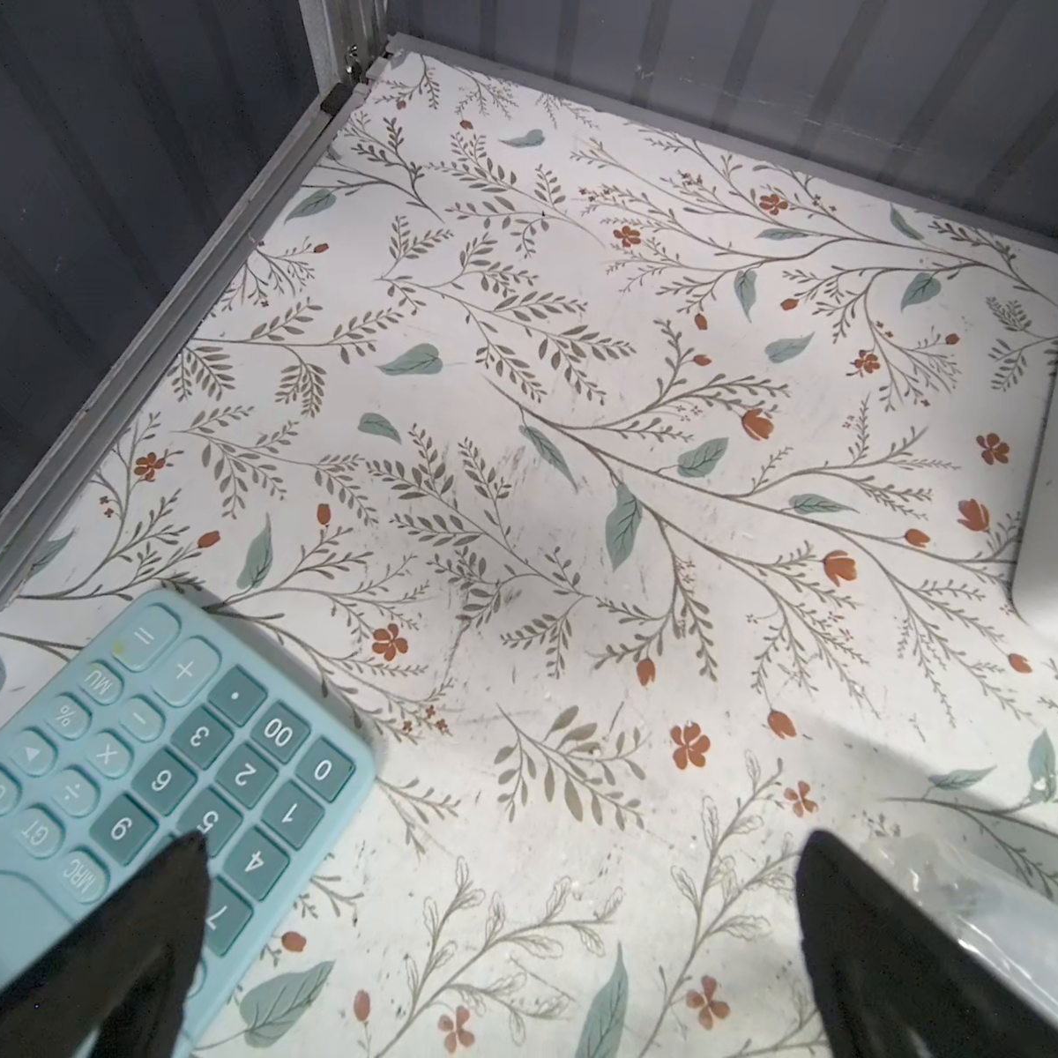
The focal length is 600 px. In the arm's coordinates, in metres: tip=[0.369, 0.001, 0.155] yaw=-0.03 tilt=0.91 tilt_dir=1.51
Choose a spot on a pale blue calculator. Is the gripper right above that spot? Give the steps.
Pale blue calculator: at (167, 740)
Going straight down, the gripper lands at: (483, 848)
Error right in the picture ≈ -0.115 m
Error up in the picture ≈ 0.035 m
Picture right, in the arm's axes = (cos(yaw), sin(yaw)) = (cos(-0.03), sin(-0.03)) = (1.000, -0.030)
Picture up, in the arm's axes = (-sin(yaw), cos(yaw)) = (0.030, 1.000)
Move = error right × picture right + error up × picture up = -0.115 × (1.000, -0.030) + 0.035 × (0.030, 1.000) = (-0.114, 0.038) m
New position = tip + move = (0.369, 0.001) + (-0.114, 0.038) = (0.255, 0.039) m
Length of the move = √((-0.114)² + 0.038²) = 0.120 m
Lined up (within 0.02 m)? 0.120 ≥ 0.02, so no
